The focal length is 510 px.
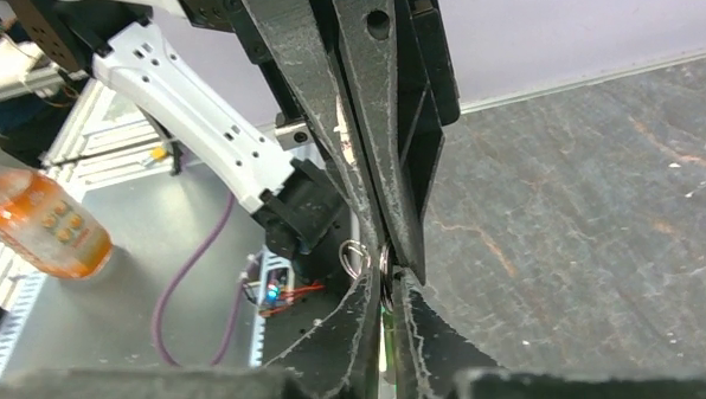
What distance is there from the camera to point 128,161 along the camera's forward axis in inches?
35.31

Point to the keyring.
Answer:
[354, 256]

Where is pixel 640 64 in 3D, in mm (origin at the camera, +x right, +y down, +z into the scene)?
(408, -192, 702)

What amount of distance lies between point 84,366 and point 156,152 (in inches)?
15.19

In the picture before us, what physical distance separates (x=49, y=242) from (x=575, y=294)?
24.57 inches

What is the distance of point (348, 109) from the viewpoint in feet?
0.531

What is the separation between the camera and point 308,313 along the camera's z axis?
0.576 m

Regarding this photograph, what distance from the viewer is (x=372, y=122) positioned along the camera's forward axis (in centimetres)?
15.9

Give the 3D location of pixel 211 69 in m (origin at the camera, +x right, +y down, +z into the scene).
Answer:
(-0.208, -0.193, 0.787)

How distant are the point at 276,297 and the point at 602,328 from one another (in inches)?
13.86

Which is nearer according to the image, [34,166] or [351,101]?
[351,101]

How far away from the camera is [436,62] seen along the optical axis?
0.196 meters

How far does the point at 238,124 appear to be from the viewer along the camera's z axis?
502 millimetres

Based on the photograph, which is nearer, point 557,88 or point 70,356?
point 70,356

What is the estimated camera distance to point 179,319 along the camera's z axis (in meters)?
0.630

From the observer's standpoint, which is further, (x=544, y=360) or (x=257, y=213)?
(x=257, y=213)

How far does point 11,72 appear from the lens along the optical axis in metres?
1.218

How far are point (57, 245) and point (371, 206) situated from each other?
0.637m
